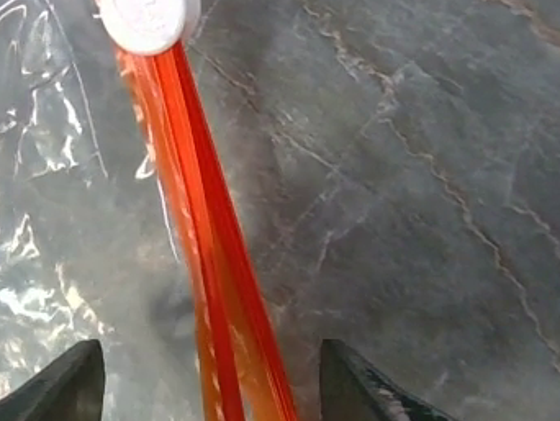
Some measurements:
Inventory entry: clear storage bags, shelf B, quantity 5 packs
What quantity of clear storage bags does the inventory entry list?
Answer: 5 packs
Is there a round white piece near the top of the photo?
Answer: Yes, there is.
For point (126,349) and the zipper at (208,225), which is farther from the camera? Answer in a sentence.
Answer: My answer is point (126,349).
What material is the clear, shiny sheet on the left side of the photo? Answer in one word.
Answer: Plastic
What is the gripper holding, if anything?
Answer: The gripper doesn't appear to be holding anything, as its two fingers are apart.
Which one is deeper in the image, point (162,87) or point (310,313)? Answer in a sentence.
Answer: Point (310,313), it's more distant.
